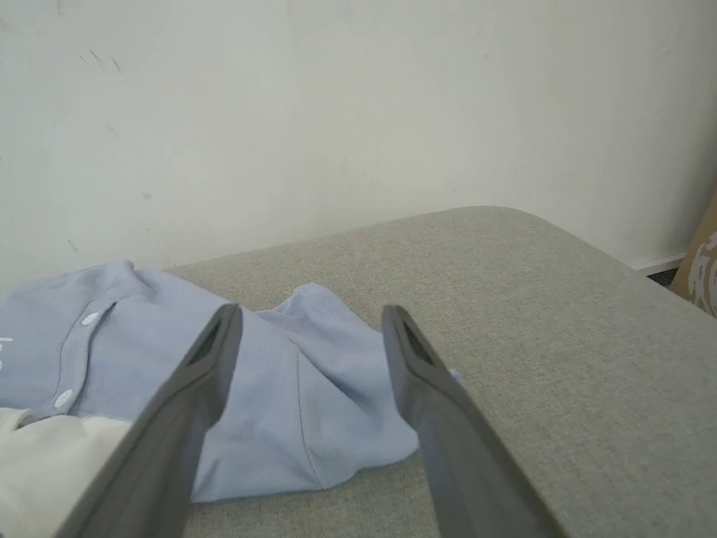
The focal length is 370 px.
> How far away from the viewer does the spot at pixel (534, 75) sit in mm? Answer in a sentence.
Along the camera's viewing axis, the spot at pixel (534, 75) is 514 mm out.
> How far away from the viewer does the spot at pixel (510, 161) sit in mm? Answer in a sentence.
Along the camera's viewing axis, the spot at pixel (510, 161) is 577 mm out.
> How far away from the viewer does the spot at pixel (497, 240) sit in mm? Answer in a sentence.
Along the camera's viewing axis, the spot at pixel (497, 240) is 368 mm out.
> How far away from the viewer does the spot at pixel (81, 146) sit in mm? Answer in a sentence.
Along the camera's viewing axis, the spot at pixel (81, 146) is 404 mm out.
